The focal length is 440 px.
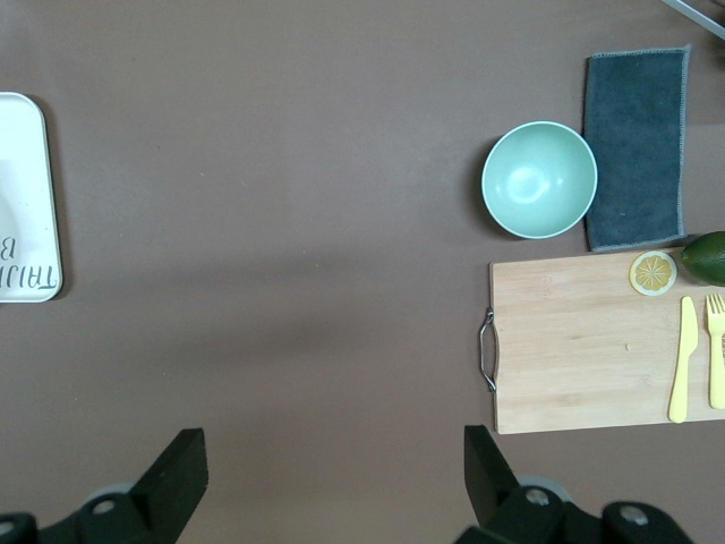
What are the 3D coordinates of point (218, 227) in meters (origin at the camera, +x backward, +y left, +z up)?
(-0.570, 0.191, 0.061)

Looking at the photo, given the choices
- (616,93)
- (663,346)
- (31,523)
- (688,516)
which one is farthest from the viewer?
(688,516)

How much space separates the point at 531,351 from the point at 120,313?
21.77 inches

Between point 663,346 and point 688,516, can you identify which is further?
point 688,516

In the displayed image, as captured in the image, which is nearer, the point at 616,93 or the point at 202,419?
the point at 616,93

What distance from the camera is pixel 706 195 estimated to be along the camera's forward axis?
0.555m

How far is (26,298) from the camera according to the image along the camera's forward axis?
0.586 m

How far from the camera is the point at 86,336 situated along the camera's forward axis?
0.596 meters

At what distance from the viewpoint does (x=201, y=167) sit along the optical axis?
560 mm

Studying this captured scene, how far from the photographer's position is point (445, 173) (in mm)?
556

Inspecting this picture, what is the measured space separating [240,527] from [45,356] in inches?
14.44

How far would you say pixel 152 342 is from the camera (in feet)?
1.952

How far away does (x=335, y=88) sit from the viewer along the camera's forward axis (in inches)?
21.37

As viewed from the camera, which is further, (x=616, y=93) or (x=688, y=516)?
(x=688, y=516)

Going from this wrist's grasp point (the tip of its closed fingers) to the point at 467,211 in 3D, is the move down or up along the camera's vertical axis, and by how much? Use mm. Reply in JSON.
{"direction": "up", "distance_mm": 140}

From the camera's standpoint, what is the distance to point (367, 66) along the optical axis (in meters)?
0.538

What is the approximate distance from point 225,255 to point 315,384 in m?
0.211

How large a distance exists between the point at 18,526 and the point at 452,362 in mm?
535

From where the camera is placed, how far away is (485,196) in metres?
0.510

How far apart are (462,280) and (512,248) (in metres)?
0.076

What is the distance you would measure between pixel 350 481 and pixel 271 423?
0.459 feet

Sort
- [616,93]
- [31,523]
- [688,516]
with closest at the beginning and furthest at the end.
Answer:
[31,523]
[616,93]
[688,516]

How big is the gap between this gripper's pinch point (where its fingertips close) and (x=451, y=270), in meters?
0.433

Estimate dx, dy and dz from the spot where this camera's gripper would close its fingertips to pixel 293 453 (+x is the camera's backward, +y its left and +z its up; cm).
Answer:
(-45.2, 8.9, -19.4)

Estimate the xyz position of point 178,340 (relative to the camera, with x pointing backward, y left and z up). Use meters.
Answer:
(-0.594, 0.254, -0.091)

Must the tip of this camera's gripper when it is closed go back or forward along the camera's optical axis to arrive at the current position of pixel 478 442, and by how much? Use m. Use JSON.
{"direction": "back", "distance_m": 0.030}

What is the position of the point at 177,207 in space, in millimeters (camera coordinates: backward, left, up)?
(-568, 244, 85)
